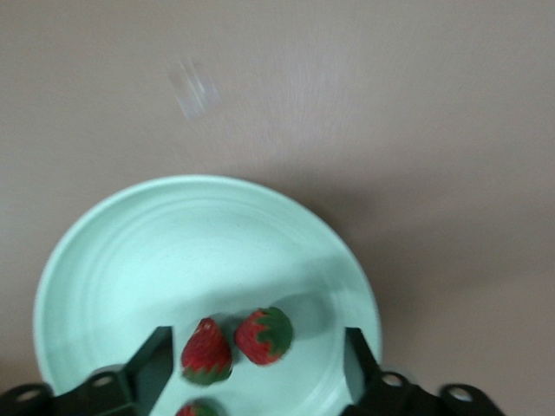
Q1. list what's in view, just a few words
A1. plate, strawberries, black gripper fingers, clear tape-like piece

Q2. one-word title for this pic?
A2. Strawberries

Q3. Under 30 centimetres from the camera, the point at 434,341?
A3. Yes.

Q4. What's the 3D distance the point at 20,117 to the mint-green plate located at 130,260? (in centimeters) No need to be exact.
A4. 11

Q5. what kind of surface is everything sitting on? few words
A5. plain beige-brown surface

